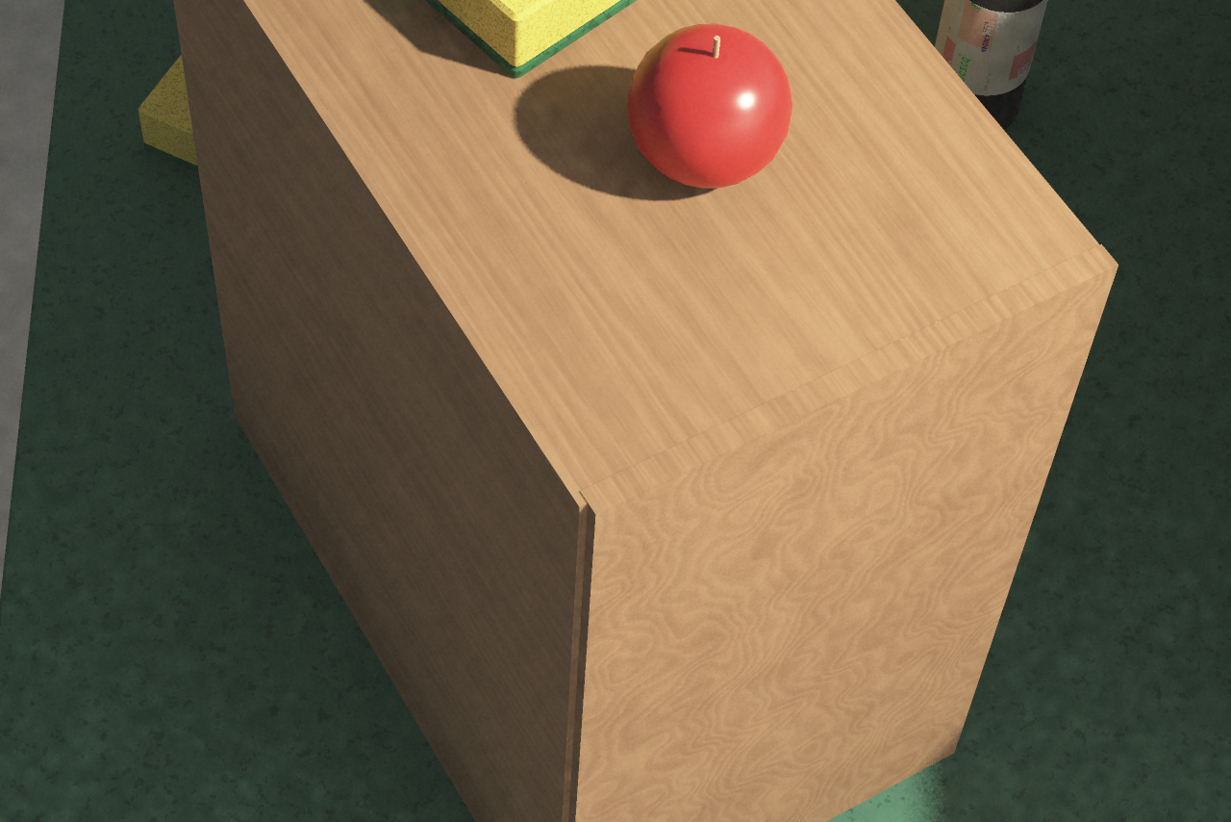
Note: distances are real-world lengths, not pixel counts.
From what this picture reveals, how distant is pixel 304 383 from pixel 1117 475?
19.30 inches

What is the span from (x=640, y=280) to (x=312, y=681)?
0.466 m

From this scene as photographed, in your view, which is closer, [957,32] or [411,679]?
[411,679]

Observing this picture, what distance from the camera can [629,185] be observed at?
1046 millimetres

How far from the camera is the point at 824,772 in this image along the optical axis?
4.305 ft

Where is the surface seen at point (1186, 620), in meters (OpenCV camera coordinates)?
(0.317, 0.116, 1.449)

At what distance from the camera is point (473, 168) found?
1.048 m

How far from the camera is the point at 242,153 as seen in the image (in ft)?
3.965

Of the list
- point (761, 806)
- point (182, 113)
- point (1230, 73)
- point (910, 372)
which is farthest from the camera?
point (1230, 73)

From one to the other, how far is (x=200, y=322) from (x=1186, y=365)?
582mm

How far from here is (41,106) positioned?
2.735 m

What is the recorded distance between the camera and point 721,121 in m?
1.001

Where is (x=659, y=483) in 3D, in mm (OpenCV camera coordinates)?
(16, 27, 969)

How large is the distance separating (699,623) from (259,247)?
317 mm

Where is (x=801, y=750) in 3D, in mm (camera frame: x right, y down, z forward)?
(90, 165, 1270)

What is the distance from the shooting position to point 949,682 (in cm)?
130.8

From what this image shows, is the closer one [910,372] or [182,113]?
[910,372]

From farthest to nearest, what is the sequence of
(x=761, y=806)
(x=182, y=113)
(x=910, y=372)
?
(x=182, y=113) > (x=761, y=806) > (x=910, y=372)

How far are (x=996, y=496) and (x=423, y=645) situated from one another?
0.312 meters

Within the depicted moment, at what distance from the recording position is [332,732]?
54.72 inches

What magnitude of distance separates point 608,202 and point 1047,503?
1.734 ft

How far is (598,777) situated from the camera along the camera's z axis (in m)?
1.158
